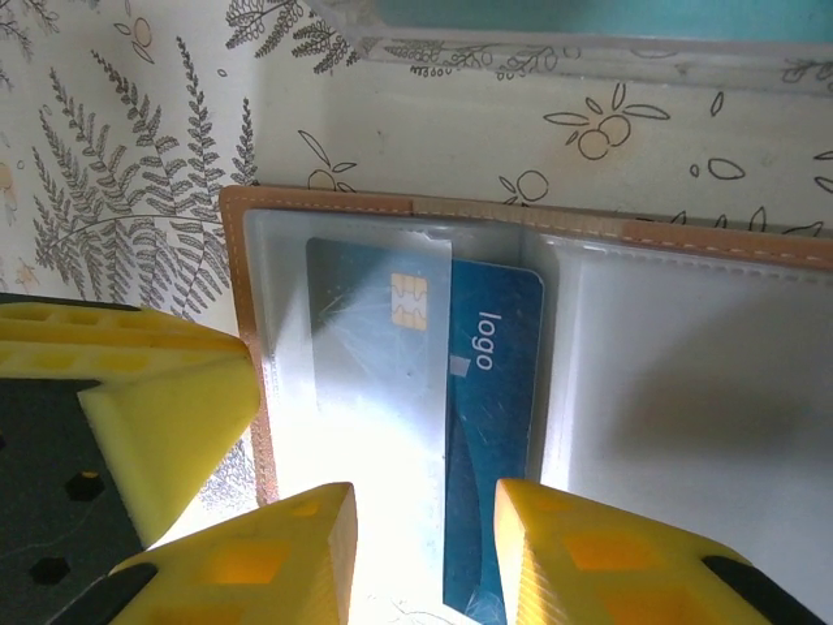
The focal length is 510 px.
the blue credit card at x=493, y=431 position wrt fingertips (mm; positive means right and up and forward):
[+13, +8, +12]
